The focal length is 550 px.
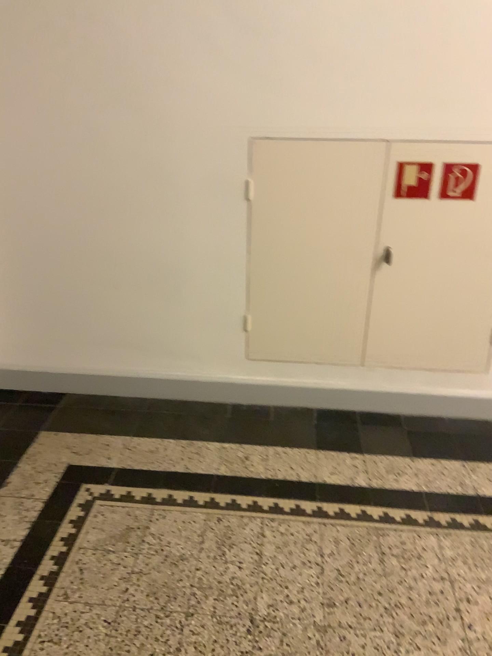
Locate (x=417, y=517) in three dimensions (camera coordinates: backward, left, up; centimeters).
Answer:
(-199, -63, -72)

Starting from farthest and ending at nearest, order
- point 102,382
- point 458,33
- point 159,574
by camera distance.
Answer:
1. point 102,382
2. point 458,33
3. point 159,574

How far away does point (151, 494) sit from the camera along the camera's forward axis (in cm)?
206

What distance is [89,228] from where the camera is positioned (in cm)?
242

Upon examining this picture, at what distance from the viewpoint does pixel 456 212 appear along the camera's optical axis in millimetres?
2172

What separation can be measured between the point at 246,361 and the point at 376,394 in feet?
2.05

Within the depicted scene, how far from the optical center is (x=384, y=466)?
88.6 inches

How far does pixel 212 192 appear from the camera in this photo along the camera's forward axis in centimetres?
229

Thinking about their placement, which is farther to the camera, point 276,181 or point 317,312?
point 317,312

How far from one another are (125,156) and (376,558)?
1.80 meters

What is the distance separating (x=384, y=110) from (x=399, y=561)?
1610 millimetres

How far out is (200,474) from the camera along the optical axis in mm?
2184

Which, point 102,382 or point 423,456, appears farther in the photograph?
point 102,382

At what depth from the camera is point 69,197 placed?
238 centimetres

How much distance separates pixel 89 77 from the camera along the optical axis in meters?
2.17

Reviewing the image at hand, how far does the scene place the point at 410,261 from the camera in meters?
2.28

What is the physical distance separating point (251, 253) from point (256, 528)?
1111 millimetres

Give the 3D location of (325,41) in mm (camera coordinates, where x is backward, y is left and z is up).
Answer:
(-2010, -295, 1027)

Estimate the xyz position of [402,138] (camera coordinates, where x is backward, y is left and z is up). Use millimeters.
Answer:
(-2098, -603, 699)

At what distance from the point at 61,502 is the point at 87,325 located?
891 millimetres

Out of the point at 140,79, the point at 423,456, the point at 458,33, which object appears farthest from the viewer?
the point at 423,456

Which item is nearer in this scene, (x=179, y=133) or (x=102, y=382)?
(x=179, y=133)

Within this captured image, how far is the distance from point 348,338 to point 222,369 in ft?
1.99
